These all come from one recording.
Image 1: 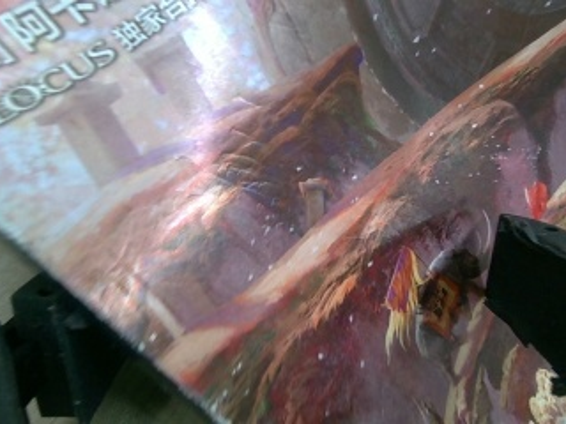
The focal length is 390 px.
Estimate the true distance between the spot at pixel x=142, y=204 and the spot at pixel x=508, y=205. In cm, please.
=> Roughly 9.6 cm
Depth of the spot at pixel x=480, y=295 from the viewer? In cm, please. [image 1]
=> Roughly 9.3 cm
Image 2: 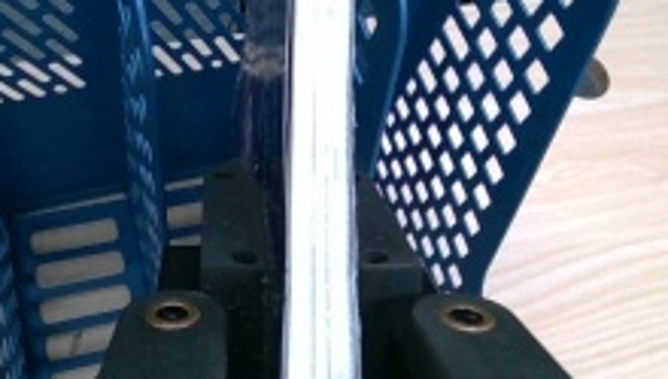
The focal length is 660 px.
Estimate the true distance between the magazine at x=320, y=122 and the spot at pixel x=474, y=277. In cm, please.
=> Roughly 30.6 cm
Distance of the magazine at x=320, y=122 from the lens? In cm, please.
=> Roughly 7.9 cm
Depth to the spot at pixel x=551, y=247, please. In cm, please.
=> Roughly 51.5 cm
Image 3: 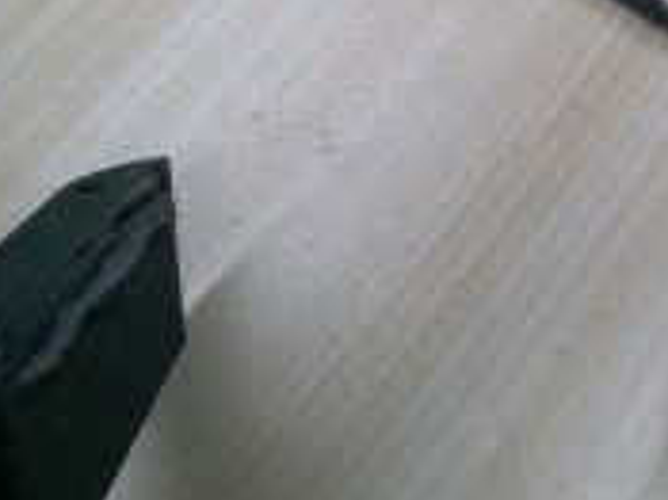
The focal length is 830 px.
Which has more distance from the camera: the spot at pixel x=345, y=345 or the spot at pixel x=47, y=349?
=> The spot at pixel x=345, y=345
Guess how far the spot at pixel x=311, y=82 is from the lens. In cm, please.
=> Roughly 12.1 cm
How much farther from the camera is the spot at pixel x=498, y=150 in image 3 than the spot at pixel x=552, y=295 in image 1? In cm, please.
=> 3.9 cm
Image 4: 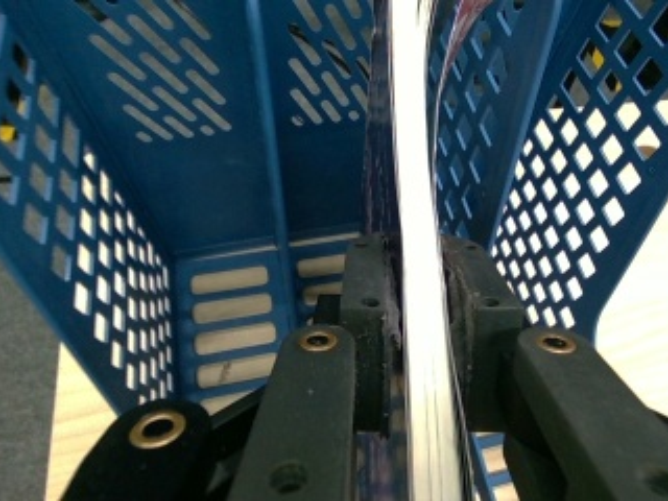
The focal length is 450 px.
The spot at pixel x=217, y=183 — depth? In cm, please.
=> Roughly 29.6 cm
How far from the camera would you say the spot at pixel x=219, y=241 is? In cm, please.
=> Roughly 36.0 cm
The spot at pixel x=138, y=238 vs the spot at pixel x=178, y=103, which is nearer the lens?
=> The spot at pixel x=178, y=103
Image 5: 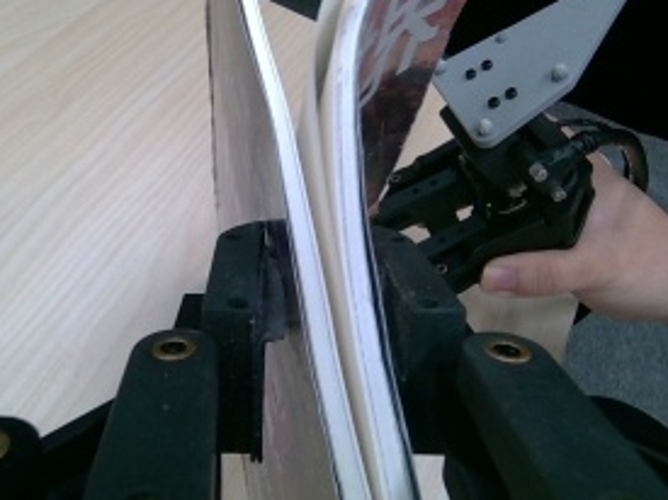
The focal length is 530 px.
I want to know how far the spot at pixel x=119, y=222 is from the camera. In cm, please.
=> Roughly 35.9 cm
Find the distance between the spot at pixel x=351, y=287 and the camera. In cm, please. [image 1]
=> Roughly 7.9 cm
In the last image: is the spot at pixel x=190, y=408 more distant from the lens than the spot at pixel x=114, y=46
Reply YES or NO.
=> NO
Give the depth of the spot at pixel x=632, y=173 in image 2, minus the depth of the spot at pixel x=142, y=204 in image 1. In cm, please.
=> 49.6 cm
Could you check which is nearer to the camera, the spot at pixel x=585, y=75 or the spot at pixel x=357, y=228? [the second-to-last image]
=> The spot at pixel x=585, y=75
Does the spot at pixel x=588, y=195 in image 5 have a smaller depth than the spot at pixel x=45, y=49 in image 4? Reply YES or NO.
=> NO
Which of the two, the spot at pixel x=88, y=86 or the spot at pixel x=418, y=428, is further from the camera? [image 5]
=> The spot at pixel x=88, y=86
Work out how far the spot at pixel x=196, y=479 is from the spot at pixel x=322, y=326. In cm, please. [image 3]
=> Roughly 2.3 cm
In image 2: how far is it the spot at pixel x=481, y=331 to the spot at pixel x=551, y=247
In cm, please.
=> Roughly 46.2 cm
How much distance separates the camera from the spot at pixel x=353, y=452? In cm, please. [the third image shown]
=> Roughly 9.9 cm
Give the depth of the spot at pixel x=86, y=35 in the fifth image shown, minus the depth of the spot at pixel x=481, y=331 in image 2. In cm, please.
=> 37.1 cm
